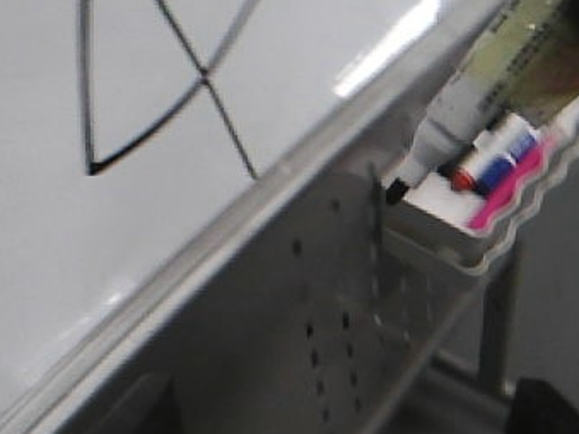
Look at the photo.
How far away does the spot at pixel (x=262, y=383) sit from the point where this was shot, in millimeters? Just the number. 549
Need the closer of the spot at pixel (x=31, y=325) and the marker at pixel (x=518, y=60) to the camera. marker at pixel (x=518, y=60)
Need depth of the spot at pixel (x=444, y=214) from the camera. Report lengths in millimeters. Just the number. 563
In this image, which is closer: the spot at pixel (x=41, y=240) or the spot at pixel (x=323, y=387)? spot at pixel (x=41, y=240)
What distance separates the spot at pixel (x=323, y=387) from the marker at pixel (x=518, y=60), in millimeters? Just the number. 466
Is distance camera to the spot at pixel (x=344, y=328) smaller than 1400 mm? (Y/N) Y
Is the spot at pixel (x=506, y=346) less than 600 mm away from where the picture was taken? (Y/N) N
dist the spot at pixel (x=31, y=325) to the spot at pixel (x=41, y=240), in millimeters? Just the number. 32
